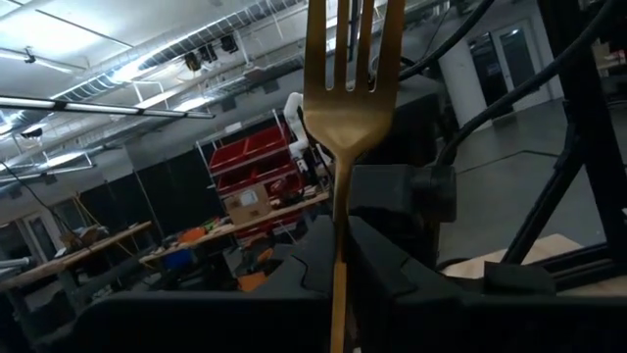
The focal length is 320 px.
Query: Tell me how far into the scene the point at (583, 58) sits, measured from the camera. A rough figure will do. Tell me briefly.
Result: The depth of the point at (583, 58) is 0.5 m.
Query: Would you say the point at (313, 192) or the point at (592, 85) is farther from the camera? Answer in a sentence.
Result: Between the point at (313, 192) and the point at (592, 85), the more distant from the lens is the point at (313, 192).
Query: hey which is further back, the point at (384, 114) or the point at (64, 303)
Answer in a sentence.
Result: Between the point at (384, 114) and the point at (64, 303), the more distant from the lens is the point at (64, 303).
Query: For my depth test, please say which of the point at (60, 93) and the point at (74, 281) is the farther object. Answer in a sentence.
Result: In this photo, of the point at (60, 93) and the point at (74, 281), the more distant one is the point at (60, 93).
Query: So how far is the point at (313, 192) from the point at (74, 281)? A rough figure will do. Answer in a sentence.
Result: distance from the point at (313, 192) to the point at (74, 281) is roughly 2.5 m
